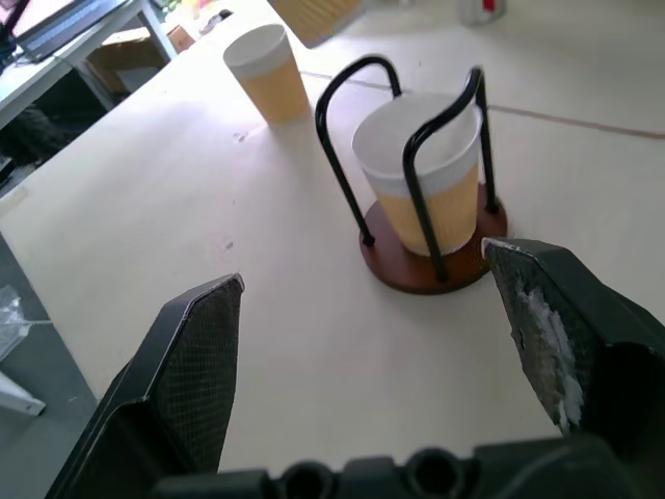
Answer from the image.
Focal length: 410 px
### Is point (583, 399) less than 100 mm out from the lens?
Yes.

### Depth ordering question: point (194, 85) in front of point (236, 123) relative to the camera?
No.

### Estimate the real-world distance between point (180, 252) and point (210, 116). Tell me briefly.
About 227 mm, straight-line.

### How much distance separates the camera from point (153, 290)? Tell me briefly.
Roughly 360 mm from the viewpoint.

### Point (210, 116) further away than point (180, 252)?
Yes.

